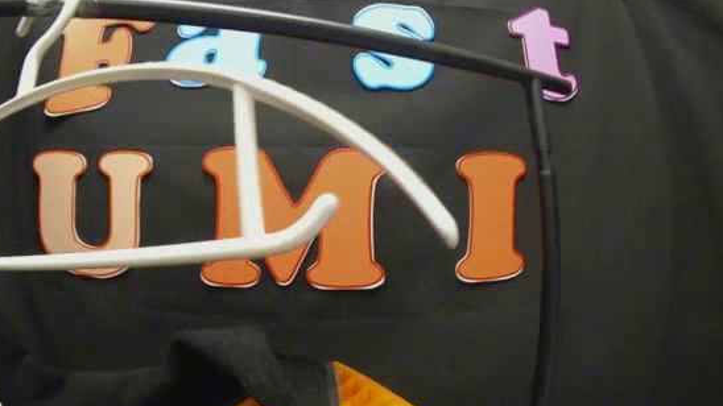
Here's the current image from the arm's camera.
- distance camera to the spot at pixel (486, 133) (inches): 35.4
- the spot at pixel (289, 4) depth estimate (inches): 34.8
- the spot at pixel (238, 324) camera distance (inches): 32.7
- 3D distance between the spot at pixel (289, 4) and the spot at pixel (238, 324) (inches): 32.7
- lens-to-spot at pixel (93, 288) distance (inches): 32.8
- the spot at pixel (319, 349) camera distance (inches): 32.7
- the spot at pixel (54, 175) distance from viewpoint (inches): 34.0
- the spot at pixel (230, 48) z-depth (inches): 34.3
